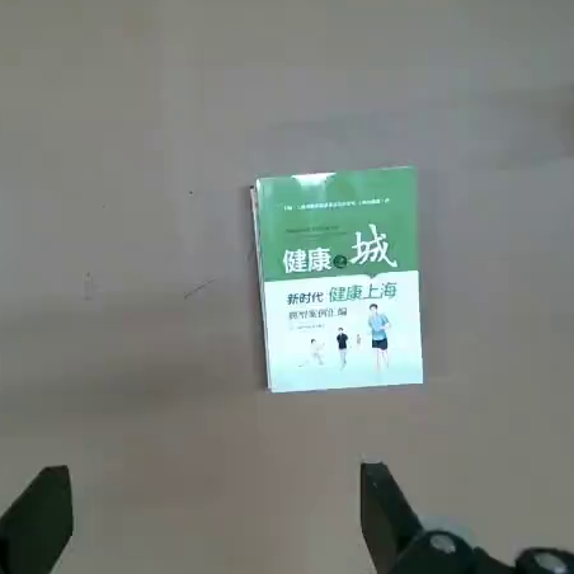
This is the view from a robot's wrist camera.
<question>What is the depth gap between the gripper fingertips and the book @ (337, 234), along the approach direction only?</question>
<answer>15.5 in</answer>
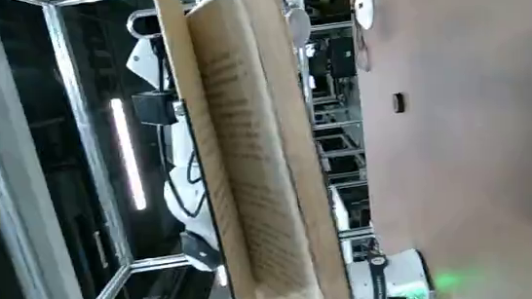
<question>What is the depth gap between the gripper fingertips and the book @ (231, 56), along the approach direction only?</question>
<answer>2.5 in</answer>
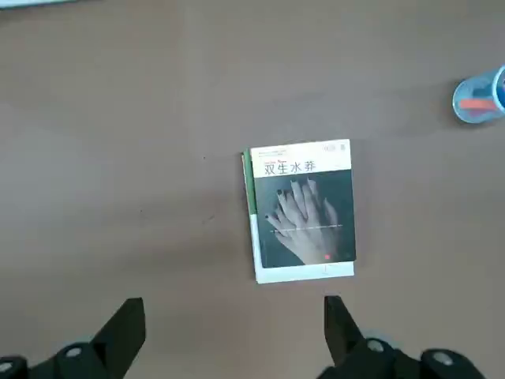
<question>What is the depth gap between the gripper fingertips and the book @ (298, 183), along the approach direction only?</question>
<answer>14.5 in</answer>
